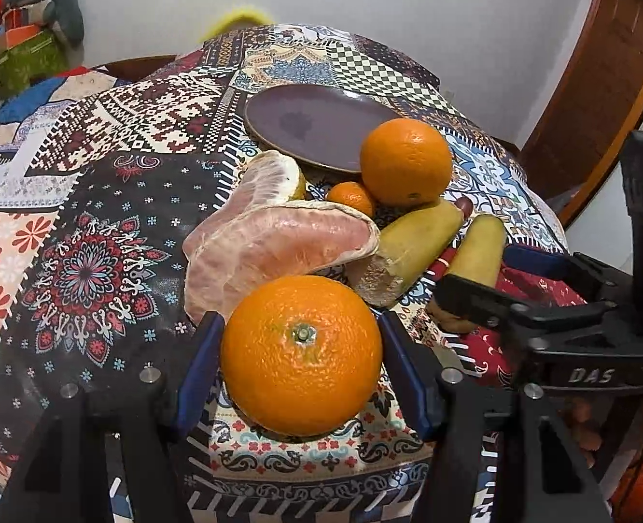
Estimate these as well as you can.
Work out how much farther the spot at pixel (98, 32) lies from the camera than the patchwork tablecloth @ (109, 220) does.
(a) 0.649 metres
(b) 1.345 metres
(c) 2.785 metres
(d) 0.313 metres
a

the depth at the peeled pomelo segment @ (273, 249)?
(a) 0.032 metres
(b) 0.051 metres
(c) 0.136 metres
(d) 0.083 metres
c

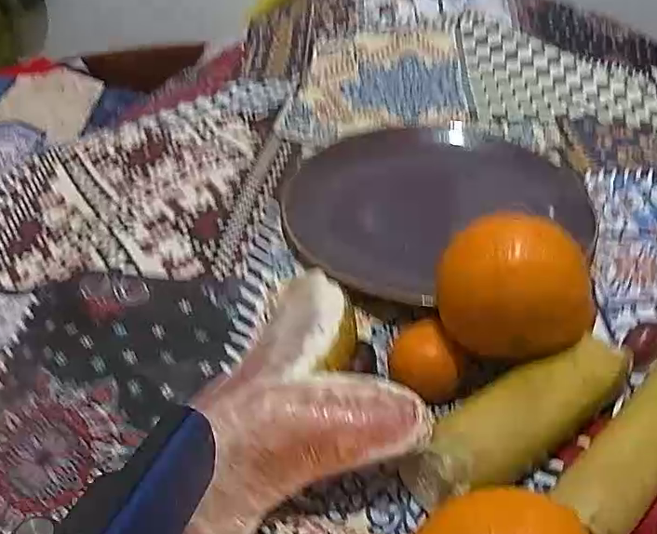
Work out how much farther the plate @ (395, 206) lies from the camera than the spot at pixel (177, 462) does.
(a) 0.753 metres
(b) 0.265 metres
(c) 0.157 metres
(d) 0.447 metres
b

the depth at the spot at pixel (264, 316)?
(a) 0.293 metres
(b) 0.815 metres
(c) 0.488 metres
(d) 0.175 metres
a

